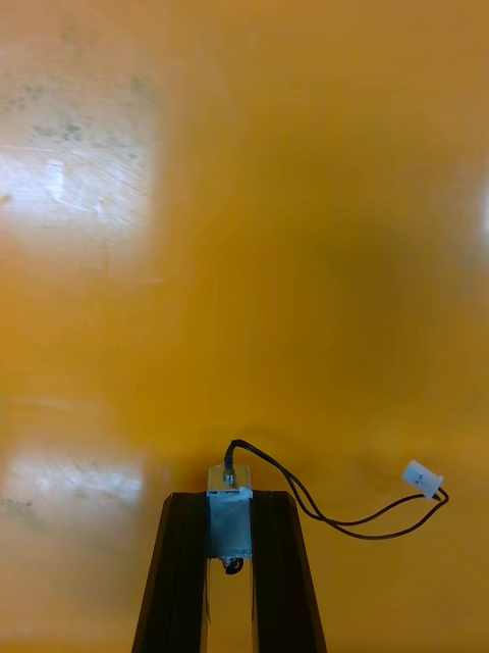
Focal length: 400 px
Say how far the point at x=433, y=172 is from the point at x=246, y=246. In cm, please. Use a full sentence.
The straight-line distance between the point at x=433, y=172 and the point at x=246, y=246 is 4.7 cm.

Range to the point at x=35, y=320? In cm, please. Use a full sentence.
The depth of the point at x=35, y=320 is 9.7 cm.

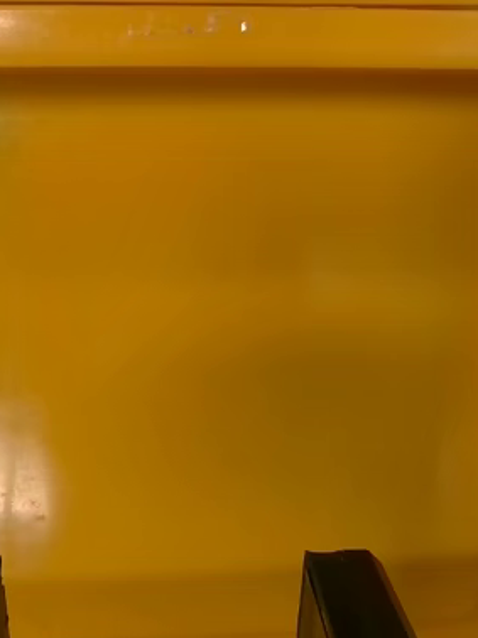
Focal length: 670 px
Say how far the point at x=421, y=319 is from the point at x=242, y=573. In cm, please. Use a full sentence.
The straight-line distance between the point at x=421, y=319 and the point at x=242, y=573 is 14.5 cm.

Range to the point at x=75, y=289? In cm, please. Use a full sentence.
The depth of the point at x=75, y=289 is 25.3 cm.

